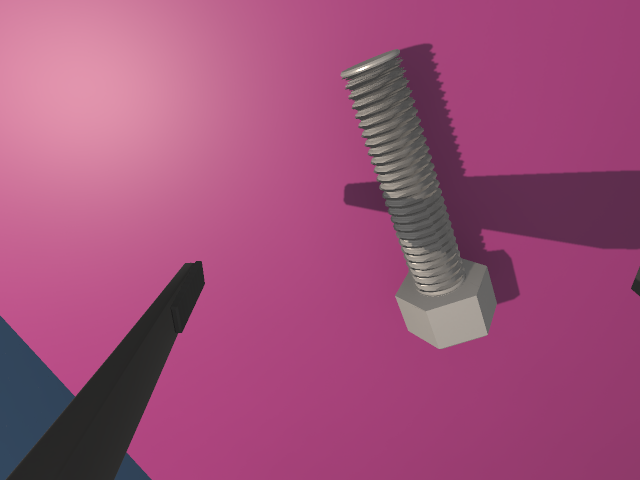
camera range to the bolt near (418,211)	14.3 cm
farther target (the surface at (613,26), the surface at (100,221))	the surface at (100,221)
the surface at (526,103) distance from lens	15.1 cm
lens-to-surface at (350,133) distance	15.6 cm
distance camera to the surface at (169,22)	14.2 cm
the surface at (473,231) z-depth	17.1 cm
